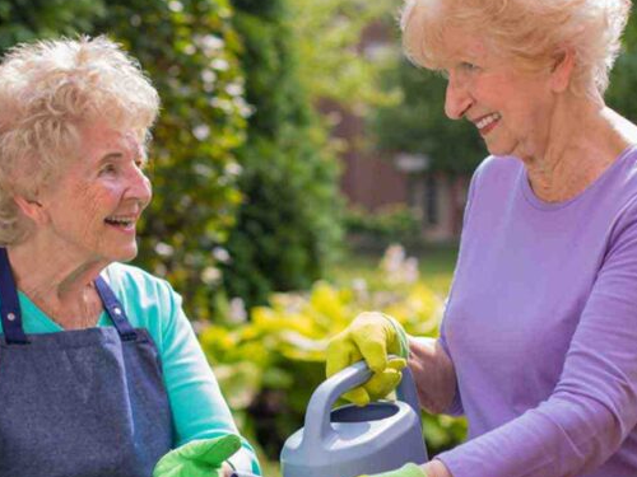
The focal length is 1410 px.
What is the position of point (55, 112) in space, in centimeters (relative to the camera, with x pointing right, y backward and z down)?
(-39, -215, -19)

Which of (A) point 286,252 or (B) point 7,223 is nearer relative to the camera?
(B) point 7,223

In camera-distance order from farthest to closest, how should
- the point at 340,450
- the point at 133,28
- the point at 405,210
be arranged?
the point at 405,210, the point at 133,28, the point at 340,450

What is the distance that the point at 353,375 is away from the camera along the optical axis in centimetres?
201

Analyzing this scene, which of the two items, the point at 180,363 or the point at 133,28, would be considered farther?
the point at 133,28

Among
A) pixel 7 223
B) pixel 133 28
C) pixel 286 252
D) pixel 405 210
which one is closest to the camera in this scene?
pixel 7 223

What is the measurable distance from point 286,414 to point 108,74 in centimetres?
461

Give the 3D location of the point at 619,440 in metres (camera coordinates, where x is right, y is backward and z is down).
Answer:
(0.42, -1.93, 0.28)

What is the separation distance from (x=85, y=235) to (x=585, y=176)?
770mm

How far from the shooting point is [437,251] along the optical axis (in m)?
26.1

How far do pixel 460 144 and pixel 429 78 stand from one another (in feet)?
4.71

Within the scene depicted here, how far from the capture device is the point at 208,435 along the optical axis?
223 centimetres

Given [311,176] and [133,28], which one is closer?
[133,28]

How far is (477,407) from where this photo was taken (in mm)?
2242

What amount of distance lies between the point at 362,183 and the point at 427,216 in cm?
203

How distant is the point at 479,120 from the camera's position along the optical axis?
7.02 ft

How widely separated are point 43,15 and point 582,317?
3.44 meters

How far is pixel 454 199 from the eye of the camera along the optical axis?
3090 cm

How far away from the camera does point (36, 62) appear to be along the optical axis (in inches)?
86.2

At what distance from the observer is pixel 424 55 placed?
7.05 ft

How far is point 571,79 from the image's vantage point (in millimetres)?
2125

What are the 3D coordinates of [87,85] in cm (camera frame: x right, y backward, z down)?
(-35, -216, -23)

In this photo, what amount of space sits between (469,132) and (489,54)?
22.7 meters
